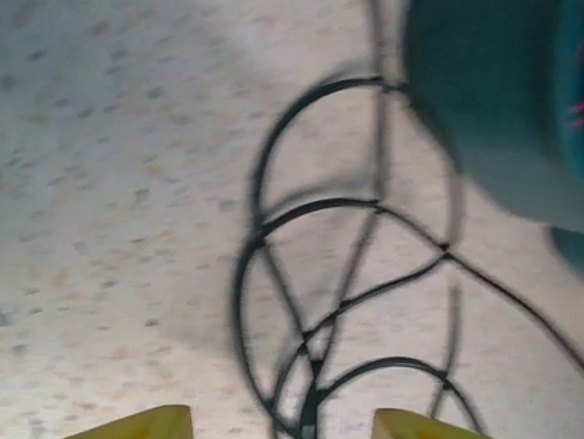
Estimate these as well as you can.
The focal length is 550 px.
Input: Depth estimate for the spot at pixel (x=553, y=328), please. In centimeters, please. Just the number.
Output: 36.2
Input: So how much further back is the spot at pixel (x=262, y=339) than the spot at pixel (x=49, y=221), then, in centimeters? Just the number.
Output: 5.3
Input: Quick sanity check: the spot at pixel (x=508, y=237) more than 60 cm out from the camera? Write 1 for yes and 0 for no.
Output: 0
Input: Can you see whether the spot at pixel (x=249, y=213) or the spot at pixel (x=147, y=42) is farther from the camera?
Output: spot at pixel (x=249, y=213)
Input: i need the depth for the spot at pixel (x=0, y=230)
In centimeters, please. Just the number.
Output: 11.9
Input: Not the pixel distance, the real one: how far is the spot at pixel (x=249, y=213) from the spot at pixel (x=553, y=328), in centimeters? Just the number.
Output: 27.8
